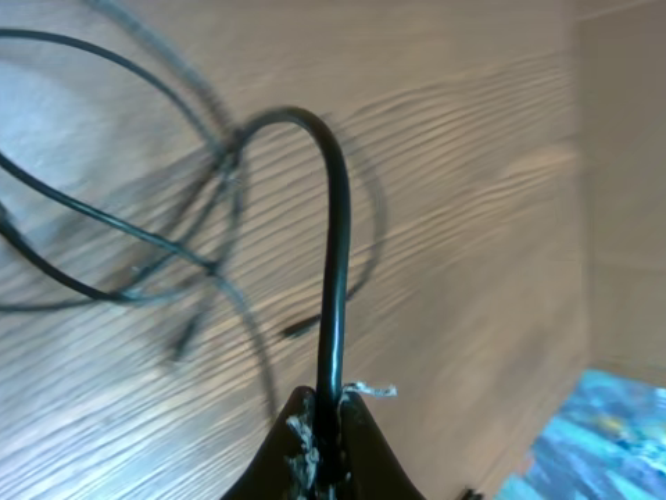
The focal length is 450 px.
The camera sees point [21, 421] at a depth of twenty-four centimetres.
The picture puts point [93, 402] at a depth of twenty-seven centimetres.
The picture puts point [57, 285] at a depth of twenty-five centimetres.
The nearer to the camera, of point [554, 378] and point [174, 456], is point [174, 456].
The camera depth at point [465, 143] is fifty centimetres.
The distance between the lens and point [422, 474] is fifty centimetres.
